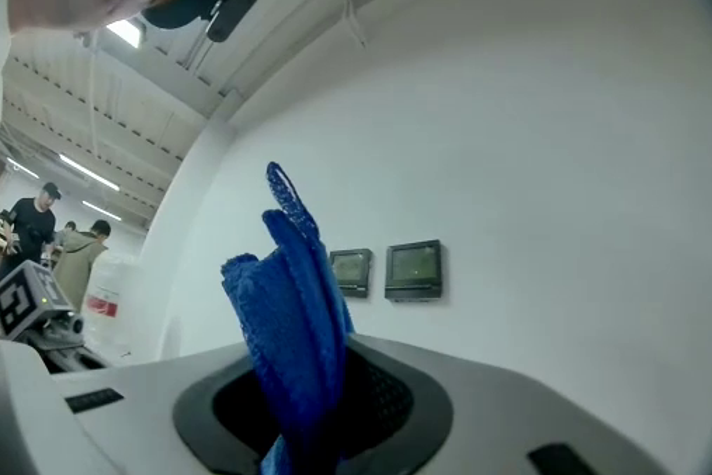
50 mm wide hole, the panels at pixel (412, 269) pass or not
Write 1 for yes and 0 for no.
0
